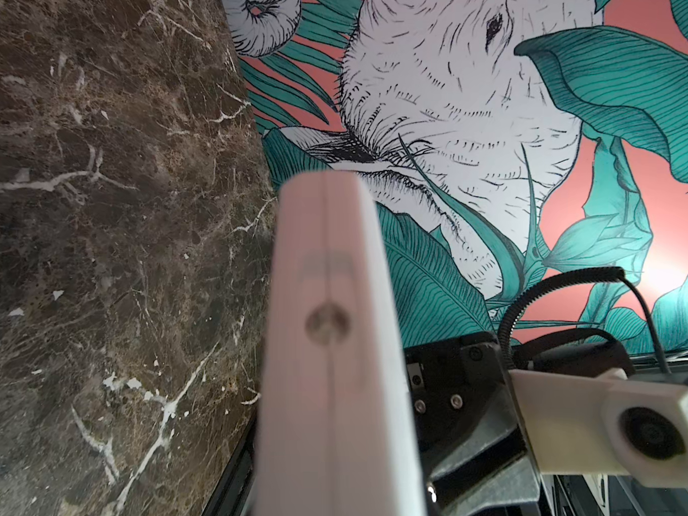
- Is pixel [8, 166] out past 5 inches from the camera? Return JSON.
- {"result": true}
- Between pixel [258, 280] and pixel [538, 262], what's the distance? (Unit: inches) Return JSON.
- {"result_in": 22.7}
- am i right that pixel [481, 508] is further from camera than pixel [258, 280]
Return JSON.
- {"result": false}
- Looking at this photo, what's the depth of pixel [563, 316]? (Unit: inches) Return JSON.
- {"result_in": 30.2}
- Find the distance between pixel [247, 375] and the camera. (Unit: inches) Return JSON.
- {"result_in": 19.3}
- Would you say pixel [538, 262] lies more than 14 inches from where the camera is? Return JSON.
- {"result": true}
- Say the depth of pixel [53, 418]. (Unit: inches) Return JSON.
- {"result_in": 9.5}
